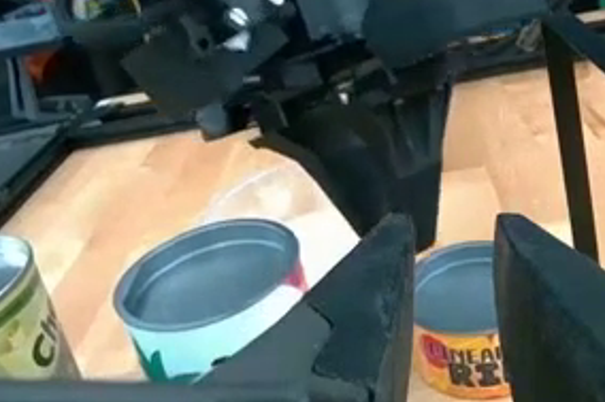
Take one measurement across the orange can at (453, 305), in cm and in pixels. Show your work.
Real size ~ 6.2 cm
Opposite edges: (446, 247), (465, 397)
Size in pixels = sqrt((465 - 446)**2 + (397 - 247)**2) = 151 px
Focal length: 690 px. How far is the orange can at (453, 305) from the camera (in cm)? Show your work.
Distance from the camera = focal length * real size / size in pixels = 690 * 6.2 / 151 = 28.3 cm
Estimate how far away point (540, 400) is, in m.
0.08
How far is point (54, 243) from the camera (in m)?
0.56
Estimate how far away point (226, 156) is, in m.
0.67
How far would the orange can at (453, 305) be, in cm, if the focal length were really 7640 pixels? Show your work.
Distance from the camera = focal length * real size / size in pixels = 7640 * 6.2 / 151 = 313.7 cm
